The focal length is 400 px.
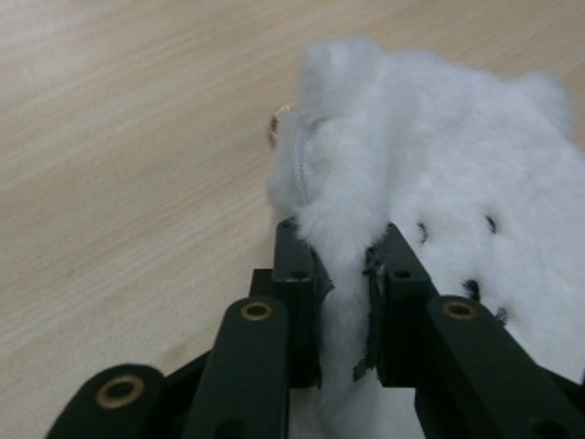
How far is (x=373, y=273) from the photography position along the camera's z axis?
0.085 meters

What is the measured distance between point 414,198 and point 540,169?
0.199 ft

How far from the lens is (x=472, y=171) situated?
15.0 cm

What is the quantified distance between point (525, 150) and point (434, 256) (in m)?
0.069

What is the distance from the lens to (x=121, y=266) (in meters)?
0.137

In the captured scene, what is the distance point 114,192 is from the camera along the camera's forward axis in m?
0.148

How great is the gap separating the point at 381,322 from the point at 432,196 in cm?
7.7

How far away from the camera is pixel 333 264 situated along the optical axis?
9.1 centimetres

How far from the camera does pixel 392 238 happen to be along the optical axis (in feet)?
0.307

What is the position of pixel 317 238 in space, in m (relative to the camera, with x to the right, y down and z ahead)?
(0.006, 0.005, 0.094)

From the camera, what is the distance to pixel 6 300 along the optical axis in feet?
0.422

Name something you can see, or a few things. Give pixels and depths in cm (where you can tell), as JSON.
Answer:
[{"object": "small gold ring", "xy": [275, 121]}, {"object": "white fur", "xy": [452, 211], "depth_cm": 13.9}]

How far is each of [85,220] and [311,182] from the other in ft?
0.285

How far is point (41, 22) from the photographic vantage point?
177 millimetres

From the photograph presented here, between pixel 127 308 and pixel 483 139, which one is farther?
pixel 483 139

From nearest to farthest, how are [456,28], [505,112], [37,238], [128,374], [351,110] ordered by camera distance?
[128,374]
[351,110]
[37,238]
[505,112]
[456,28]

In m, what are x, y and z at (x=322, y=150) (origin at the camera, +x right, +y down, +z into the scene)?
(0.008, -0.019, 0.109)
